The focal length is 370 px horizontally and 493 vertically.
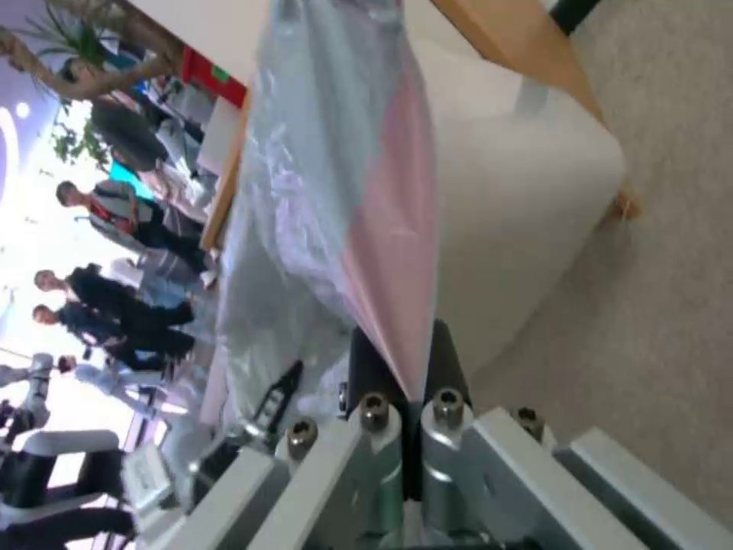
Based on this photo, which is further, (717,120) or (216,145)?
(216,145)

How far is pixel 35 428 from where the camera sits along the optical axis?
158.8cm

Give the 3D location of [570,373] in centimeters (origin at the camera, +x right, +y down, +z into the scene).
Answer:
(27.0, 9.6, 49.3)

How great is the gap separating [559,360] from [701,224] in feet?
0.649

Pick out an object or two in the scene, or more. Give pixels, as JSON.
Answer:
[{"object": "cream trash can", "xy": [527, 215]}]

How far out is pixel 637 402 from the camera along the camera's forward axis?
1.380ft

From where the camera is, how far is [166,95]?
67.26 inches

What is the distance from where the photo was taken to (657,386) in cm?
40.9

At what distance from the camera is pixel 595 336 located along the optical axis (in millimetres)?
480

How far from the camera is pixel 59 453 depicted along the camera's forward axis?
1.658 meters

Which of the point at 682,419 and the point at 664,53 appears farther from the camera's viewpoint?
the point at 664,53

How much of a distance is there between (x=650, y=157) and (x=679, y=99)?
0.064 meters

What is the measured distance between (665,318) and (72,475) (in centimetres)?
234.7

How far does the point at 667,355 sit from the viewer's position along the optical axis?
1.343ft

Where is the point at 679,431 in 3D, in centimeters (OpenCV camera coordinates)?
(32.2, 12.1, 38.1)

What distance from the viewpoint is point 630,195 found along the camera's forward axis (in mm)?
480

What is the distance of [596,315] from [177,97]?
1830 millimetres

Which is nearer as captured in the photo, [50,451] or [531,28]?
[531,28]
